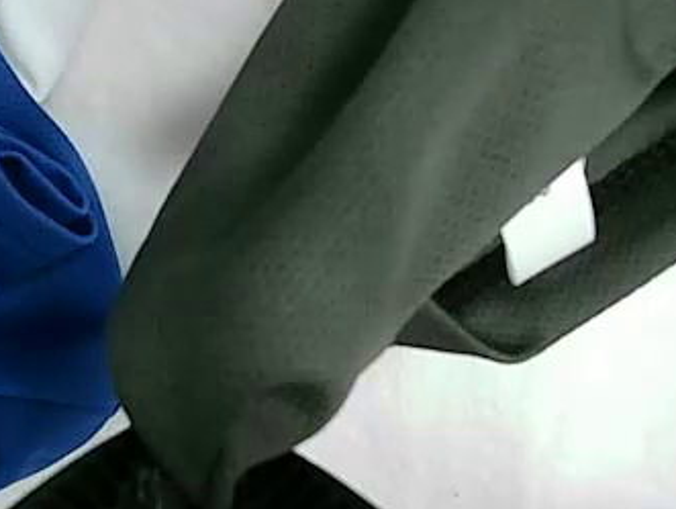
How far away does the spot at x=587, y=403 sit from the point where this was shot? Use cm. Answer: 19.5 cm
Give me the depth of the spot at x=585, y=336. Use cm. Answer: 19.3 cm
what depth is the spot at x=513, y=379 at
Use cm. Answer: 19.5 cm
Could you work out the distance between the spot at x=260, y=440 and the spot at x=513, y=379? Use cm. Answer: 8.7 cm
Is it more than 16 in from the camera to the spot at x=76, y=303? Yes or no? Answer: no
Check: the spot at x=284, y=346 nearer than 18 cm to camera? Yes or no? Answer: yes
